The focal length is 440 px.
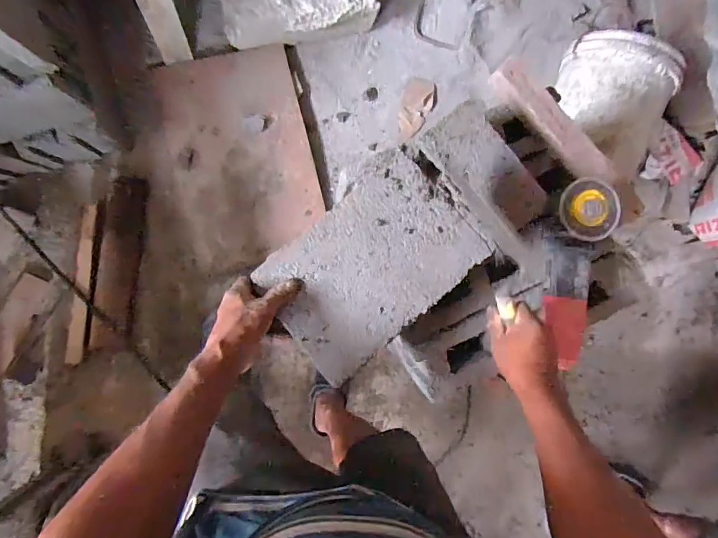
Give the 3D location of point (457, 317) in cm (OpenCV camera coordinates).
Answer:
(16.0, 7.7, 71.0)

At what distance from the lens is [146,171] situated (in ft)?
3.884

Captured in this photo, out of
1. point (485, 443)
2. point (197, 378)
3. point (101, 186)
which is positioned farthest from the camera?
point (485, 443)

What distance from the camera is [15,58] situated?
0.722m

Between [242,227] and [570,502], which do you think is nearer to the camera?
[570,502]

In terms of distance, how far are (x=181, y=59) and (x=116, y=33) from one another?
0.514ft

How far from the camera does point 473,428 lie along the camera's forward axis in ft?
4.225

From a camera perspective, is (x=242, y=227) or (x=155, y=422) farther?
(x=242, y=227)

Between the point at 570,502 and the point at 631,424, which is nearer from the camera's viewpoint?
the point at 570,502

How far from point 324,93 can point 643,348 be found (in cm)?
126.9

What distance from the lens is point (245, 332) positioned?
0.514 m

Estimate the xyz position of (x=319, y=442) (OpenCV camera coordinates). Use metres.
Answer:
(-0.101, 0.456, 1.196)

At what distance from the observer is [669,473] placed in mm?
1360

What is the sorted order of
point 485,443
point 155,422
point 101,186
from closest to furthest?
point 155,422 < point 101,186 < point 485,443

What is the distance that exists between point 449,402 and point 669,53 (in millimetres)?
1082

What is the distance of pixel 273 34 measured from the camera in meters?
1.175

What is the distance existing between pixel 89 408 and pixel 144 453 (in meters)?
0.933

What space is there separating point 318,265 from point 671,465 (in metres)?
1.435

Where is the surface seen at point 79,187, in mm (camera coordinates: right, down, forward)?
(-717, -212, 1151)

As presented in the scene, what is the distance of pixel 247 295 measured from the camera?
0.544m

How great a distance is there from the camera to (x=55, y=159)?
111.6 centimetres

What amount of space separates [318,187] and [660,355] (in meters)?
1.189

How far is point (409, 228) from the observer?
0.595m
